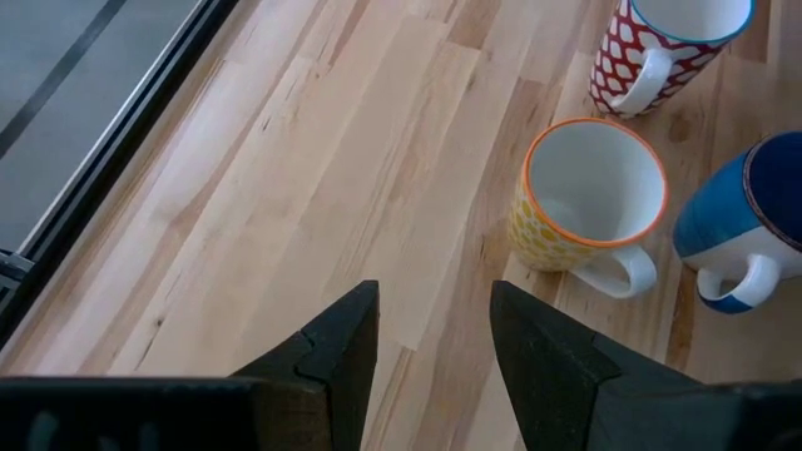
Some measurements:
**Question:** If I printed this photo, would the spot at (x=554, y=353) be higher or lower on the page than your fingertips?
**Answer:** lower

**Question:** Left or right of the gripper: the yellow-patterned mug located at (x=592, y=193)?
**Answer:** right

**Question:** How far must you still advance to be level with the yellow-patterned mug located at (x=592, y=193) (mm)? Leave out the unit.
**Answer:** 200

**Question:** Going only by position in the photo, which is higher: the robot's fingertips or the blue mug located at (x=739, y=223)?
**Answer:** the blue mug located at (x=739, y=223)

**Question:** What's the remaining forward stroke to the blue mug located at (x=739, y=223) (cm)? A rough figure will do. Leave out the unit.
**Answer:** 14

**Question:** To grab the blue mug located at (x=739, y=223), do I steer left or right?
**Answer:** right

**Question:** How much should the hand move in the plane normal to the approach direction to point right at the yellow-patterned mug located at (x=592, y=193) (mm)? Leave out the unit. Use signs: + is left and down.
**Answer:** (-131, 24)

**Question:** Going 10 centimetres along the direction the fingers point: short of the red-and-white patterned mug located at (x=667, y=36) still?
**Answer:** yes

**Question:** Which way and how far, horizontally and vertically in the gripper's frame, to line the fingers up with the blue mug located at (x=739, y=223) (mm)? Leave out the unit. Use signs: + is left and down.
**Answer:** (-200, 27)

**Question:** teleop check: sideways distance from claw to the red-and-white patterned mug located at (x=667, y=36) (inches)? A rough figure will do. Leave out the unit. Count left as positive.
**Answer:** -7

